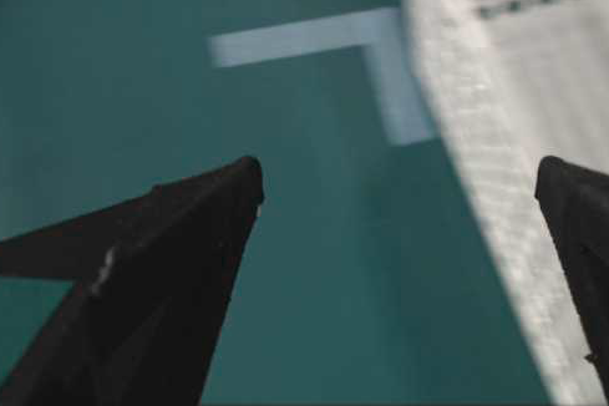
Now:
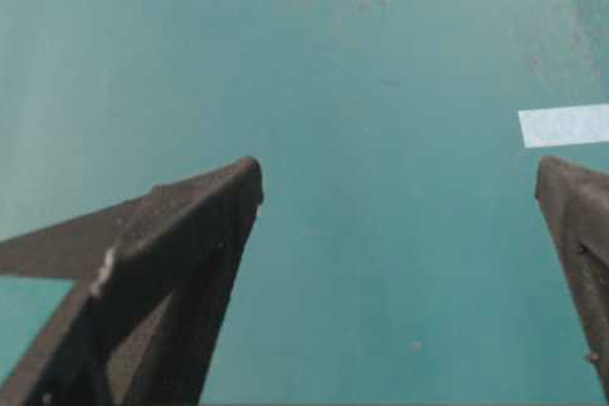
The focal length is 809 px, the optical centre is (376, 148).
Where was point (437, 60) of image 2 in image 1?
out of view
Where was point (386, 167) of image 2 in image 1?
out of view
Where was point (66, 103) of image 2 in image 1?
out of view
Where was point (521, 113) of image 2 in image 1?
out of view
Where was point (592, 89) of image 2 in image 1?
out of view
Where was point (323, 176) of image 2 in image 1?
out of view
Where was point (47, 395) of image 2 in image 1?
on the gripper
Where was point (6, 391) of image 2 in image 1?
on the gripper
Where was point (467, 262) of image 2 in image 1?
out of view
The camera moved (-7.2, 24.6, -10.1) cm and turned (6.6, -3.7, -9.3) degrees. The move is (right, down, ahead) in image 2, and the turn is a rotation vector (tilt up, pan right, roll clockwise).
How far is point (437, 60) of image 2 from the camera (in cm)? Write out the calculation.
In image 1: out of view, so can't triangulate
Estimated depth ≈ 34.0 cm
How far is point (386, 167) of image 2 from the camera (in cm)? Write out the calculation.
In image 1: out of view, so can't triangulate
Estimated depth ≈ 31.0 cm
